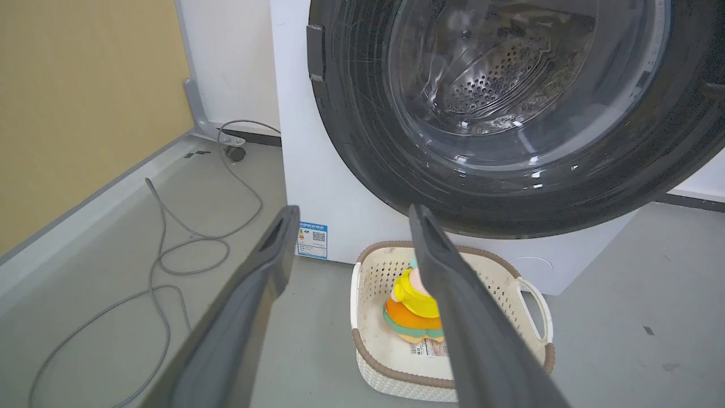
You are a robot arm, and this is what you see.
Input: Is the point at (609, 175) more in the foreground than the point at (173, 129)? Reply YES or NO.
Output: YES
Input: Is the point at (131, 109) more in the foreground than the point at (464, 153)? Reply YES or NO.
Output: NO
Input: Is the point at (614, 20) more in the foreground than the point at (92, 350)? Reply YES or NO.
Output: YES
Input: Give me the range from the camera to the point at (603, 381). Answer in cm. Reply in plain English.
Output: The depth of the point at (603, 381) is 48.9 cm.
